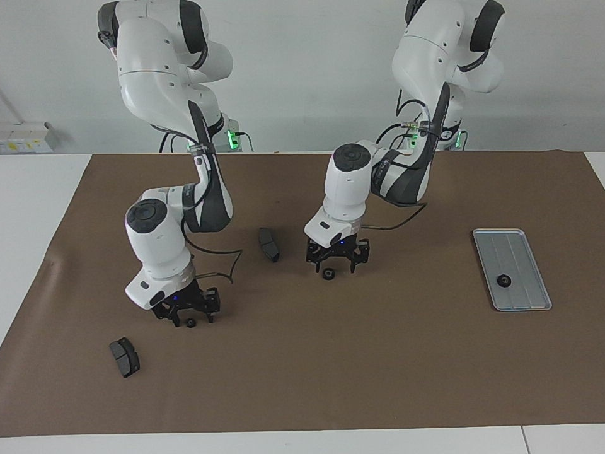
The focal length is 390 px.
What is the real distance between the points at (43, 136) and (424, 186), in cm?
193.0
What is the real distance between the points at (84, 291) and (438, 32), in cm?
99.0
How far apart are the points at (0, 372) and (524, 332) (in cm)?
116.6
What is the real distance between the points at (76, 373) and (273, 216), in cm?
58.2
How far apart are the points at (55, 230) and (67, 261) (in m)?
0.125
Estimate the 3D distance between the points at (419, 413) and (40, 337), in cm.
85.6
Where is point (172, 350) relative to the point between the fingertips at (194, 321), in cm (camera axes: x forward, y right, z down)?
-4.2, -3.3, 5.5
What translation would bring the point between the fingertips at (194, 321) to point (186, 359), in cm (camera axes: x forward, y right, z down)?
-5.3, 0.2, 7.2
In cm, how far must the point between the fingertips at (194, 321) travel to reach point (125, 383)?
18.4
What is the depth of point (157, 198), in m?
0.685
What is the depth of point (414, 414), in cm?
80.0
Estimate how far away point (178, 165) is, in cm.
120.4
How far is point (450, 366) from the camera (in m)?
0.859
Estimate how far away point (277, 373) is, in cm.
84.2
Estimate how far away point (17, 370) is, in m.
0.835
